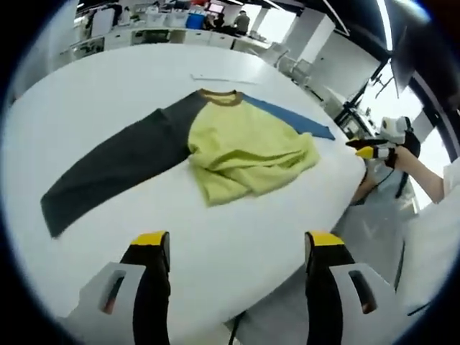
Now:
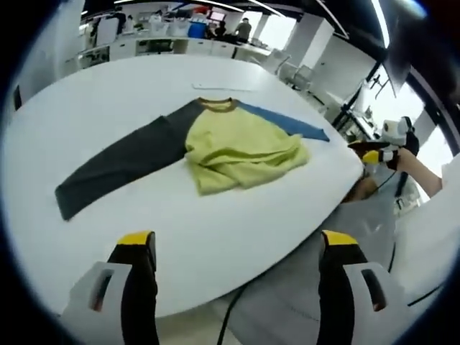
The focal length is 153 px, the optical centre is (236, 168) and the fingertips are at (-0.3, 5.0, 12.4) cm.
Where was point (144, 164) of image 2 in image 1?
[141, 168]
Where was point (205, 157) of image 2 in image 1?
[214, 160]
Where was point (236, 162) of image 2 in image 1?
[248, 166]
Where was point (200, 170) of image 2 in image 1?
[206, 176]
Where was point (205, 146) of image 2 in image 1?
[211, 147]
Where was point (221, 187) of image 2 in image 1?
[230, 195]
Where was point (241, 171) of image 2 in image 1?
[253, 176]
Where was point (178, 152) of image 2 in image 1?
[179, 152]
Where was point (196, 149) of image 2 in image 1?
[202, 151]
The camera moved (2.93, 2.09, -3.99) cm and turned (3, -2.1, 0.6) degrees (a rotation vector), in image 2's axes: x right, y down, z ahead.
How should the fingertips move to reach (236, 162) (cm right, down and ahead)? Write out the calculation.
In image 1: (248, 166)
Lens distortion: small
Without the rotation = (248, 166) rotated by (-3, 2.1, -0.6) degrees = (254, 174)
Parallax in x = 254 − 236 = 18 px
Pixels from centre = 254 − 236 = 18 px
Depth = (focal length × move right − pixels from centre × move ahead) ÷ parallax = (153 × 2.93 − 18 × (-3.99)) ÷ 18 = (448.29 − (-71.82)) ÷ 18 = 520.11 ÷ 18 = 28.9 cm
Right of the camera = (x − centre x) × depth ÷ focal length = (236 − 236) × 28.9 ÷ 153 = 0.0 cm
Down from the camera = (y − centre y) × depth ÷ focal length = (162 − 168) × 28.9 ÷ 153 = -1.1 cm
From the fingertips = (right, down, depth) − fingertips = (0.0, -1.1, 28.9) − (-0.3, 5.0, 12.4) = (0.3, -6.1, 16.5) cm
Is that point where the fingertips would close? no
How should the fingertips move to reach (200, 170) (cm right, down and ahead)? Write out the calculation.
In image 1: (206, 176)
Lens distortion: small
Without the rotation = (206, 176) rotated by (-3, 2.1, -0.6) degrees = (212, 184)
Parallax in y = 184 − 170 = 14 px
Pixels from centre = 184 − 168 = 16 px
Depth = (focal length × move down − pixels from centre × move ahead) ÷ parallax = (153 × 2.09 − 16 × (-3.99)) ÷ 14 = (319.77 − (-63.84)) ÷ 14 = 383.61 ÷ 14 = 27.4 cm
Right of the camera ≈ -6.6 cm
Down from the camera ≈ 0.3 cm
From the fingertips = (right, down, depth) − fingertips = (-6.6, 0.3, 27.4) − (-0.3, 5.0, 12.4) = (-6.3, -4.7, 15.0) cm
Is that point where the fingertips would close? no
